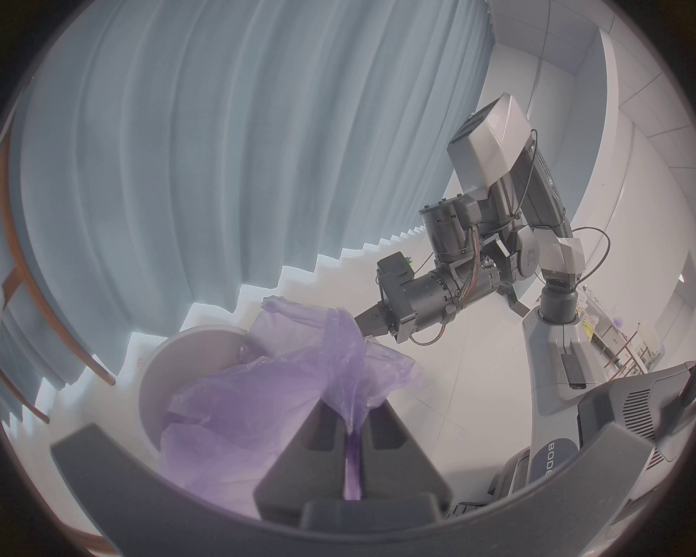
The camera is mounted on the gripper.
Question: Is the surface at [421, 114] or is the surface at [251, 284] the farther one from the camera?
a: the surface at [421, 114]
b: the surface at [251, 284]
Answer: a

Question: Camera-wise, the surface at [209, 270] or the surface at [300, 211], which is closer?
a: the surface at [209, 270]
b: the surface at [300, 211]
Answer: a

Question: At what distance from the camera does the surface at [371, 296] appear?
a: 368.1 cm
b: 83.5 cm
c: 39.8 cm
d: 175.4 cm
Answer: b

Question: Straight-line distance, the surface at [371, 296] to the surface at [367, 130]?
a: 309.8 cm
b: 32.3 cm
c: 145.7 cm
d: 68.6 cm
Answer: d

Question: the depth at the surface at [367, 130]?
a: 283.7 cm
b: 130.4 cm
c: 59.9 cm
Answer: c

